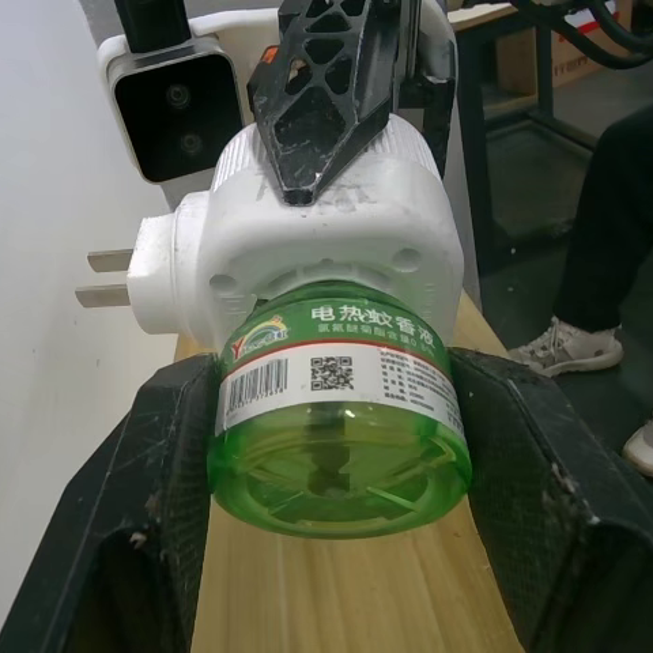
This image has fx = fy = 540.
Q1. check: width of the green bottle < 0.058 m?
Options: No | Yes
A1. Yes

